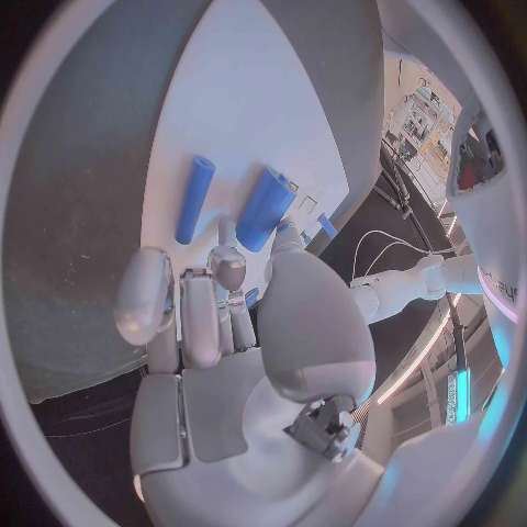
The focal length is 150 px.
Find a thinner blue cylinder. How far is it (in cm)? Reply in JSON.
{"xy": [202, 170], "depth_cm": 7.3}
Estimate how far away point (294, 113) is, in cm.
9.5
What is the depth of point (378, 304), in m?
0.318
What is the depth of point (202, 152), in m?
0.078
